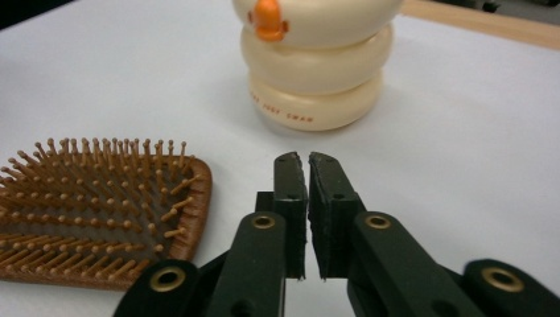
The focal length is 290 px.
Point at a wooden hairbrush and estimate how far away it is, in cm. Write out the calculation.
Position in the image: (103, 204)
Edges: (105, 139), (105, 288)
Span in pixels = 288 − 139 = 149 px
Actual span ≈ 8.6 cm
Distance from the camera = focal length × actual span ÷ span in pixels = 290 × 8.6 ÷ 149 = 16.7 cm
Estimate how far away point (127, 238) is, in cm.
14.5
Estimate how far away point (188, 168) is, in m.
0.173
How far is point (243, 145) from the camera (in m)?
0.208
